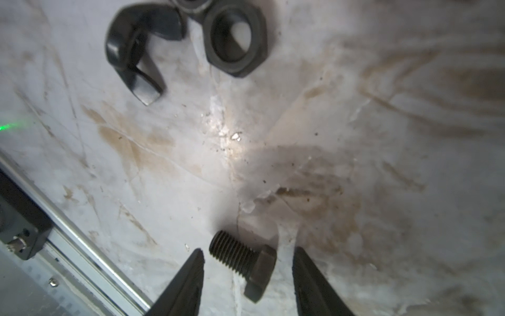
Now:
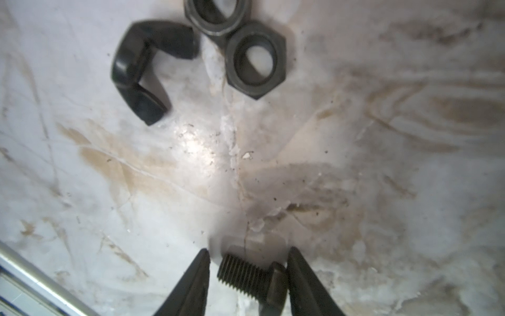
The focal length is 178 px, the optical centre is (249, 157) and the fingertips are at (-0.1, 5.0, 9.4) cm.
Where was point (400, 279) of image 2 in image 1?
[404, 280]
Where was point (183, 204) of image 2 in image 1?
[182, 181]
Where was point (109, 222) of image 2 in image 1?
[124, 193]
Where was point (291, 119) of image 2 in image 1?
[277, 98]
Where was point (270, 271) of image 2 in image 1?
[258, 251]
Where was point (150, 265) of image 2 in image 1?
[158, 234]
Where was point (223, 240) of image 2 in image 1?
[217, 218]
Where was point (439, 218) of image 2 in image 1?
[454, 216]
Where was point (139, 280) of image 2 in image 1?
[149, 246]
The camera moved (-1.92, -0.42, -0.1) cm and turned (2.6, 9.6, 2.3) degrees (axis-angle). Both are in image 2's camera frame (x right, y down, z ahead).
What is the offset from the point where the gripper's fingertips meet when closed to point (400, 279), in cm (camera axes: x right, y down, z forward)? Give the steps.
In image 1: (404, 280)
Lens distortion: small
Corrected for the turn = (404, 280) rotated by (-2.6, -9.6, -2.3) degrees = (366, 271)
Parallax in x = 366 − 400 = -34 px
Pixels from centre = 366 − 249 = 117 px
Depth = (focal length × move right − pixels from centre × move ahead) / parallax = (178 × (-1.92) − 117 × (-0.1)) / (-34) = (-341.76 − (-11.7)) / (-34) = -330.06 / (-34) = 9.7 cm
Right of the camera ≈ 8.3 cm
Down from the camera ≈ 6.2 cm
From the fingertips = (right, down, depth) − fingertips = (8.3, 6.2, 9.7) − (-0.1, 5.0, 9.4) = (8.4, 1.2, 0.3) cm
Would the fingertips close on that exact spot? no
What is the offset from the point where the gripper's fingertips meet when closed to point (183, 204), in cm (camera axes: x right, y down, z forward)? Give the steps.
In image 1: (182, 181)
Lens distortion: small
Corrected for the turn = (182, 181) rotated by (-2.6, -9.6, -2.3) degrees = (146, 195)
Parallax in x = 146 − 183 = -37 px
Pixels from centre = 146 − 249 = -103 px
Depth = (focal length × move right − pixels from centre × move ahead) / parallax = (178 × (-1.92) − (-103) × (-0.1)) / (-37) = (-341.76 − 10.3) / (-37) = -352.06 / (-37) = 9.5 cm
Right of the camera = (x − centre x) × depth / focal length = (183 − 249) × 9.5 / 178 = -3.5 cm
Down from the camera = (y − centre y) × depth / focal length = (204 − 157) × 9.5 / 178 = 2.5 cm
From the fingertips = (right, down, depth) − fingertips = (-3.5, 2.5, 9.5) − (-0.1, 5.0, 9.4) = (-3.4, -2.5, 0.1) cm
Would the fingertips close on that exact spot? no
